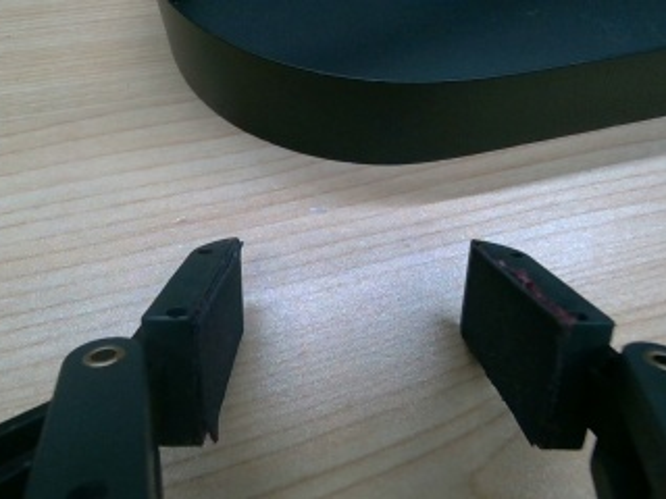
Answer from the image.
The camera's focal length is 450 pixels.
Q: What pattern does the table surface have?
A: It has a pale wood grain with thin streaks.
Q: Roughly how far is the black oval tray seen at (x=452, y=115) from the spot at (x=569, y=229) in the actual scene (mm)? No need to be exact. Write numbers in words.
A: Forty-five millimetres.
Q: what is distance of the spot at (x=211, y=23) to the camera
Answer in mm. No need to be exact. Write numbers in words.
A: One hundred sixty-two millimetres.
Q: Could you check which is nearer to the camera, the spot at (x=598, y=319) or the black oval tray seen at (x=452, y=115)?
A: The spot at (x=598, y=319).
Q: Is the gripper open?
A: Yes, there is a gap between its two jaws.
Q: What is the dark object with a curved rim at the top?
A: A black tray.
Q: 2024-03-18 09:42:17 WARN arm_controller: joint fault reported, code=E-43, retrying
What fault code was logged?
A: The logged fault code is E-43.
